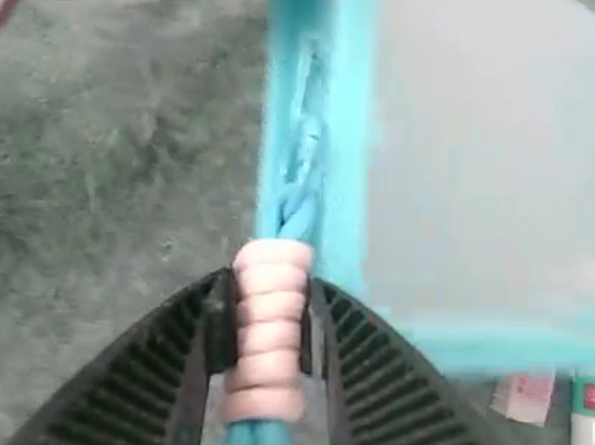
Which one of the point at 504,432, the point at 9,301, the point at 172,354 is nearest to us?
the point at 172,354

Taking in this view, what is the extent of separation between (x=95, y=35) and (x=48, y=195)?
2.51 inches

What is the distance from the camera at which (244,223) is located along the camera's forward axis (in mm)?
250

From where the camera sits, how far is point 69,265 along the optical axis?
238 millimetres

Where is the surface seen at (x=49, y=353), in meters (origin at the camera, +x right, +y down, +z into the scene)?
(-0.087, 0.046, 0.234)

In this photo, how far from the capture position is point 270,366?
0.127 metres

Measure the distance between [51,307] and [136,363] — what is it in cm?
14.8

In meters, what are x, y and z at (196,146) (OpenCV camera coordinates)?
(-0.039, -0.030, 0.250)

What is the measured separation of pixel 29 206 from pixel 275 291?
0.459 feet

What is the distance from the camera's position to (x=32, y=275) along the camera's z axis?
0.774 ft

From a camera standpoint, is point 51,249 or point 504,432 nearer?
point 51,249

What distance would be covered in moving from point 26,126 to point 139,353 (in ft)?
0.538

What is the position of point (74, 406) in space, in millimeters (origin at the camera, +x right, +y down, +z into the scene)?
(-31, 25, 92)

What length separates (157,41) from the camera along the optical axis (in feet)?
0.827

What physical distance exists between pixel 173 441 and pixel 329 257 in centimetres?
7.7

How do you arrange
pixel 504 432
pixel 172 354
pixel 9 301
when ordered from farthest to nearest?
pixel 504 432 > pixel 9 301 > pixel 172 354

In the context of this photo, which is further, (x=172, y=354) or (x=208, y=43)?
(x=208, y=43)

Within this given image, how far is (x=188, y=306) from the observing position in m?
0.121

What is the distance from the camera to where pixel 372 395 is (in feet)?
0.328

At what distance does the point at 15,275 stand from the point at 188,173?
0.071m

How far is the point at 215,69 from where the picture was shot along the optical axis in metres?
0.255

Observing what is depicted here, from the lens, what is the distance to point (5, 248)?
0.771 ft
